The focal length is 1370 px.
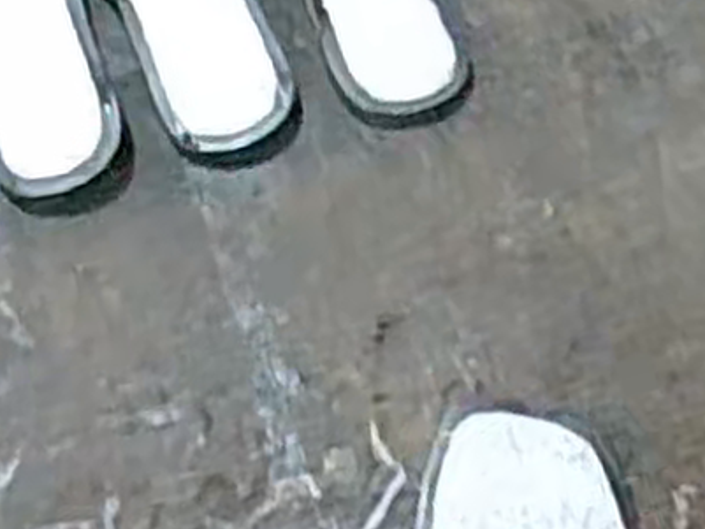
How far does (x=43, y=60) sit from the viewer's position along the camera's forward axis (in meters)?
0.60

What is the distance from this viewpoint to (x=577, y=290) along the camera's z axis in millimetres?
585

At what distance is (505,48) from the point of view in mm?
628

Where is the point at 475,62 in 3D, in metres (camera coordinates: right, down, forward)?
(0.055, -0.091, 0.625)

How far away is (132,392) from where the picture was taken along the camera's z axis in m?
0.56

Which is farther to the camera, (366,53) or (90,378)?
(366,53)

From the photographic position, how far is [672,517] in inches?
21.60

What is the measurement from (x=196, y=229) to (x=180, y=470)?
0.11 metres

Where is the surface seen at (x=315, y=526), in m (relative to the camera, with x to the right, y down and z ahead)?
(-0.015, 0.102, 0.536)

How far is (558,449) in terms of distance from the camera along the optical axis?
0.54 metres

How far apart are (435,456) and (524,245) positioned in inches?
4.27

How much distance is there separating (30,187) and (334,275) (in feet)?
0.45

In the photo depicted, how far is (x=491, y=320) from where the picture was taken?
576mm

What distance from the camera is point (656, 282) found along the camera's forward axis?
590mm

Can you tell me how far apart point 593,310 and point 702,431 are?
6.4 cm

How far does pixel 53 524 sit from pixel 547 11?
0.32 metres

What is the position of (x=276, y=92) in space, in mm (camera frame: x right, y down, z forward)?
(-34, -76, 608)

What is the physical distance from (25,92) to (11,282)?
8.9cm

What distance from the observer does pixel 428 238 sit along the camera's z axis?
0.59m
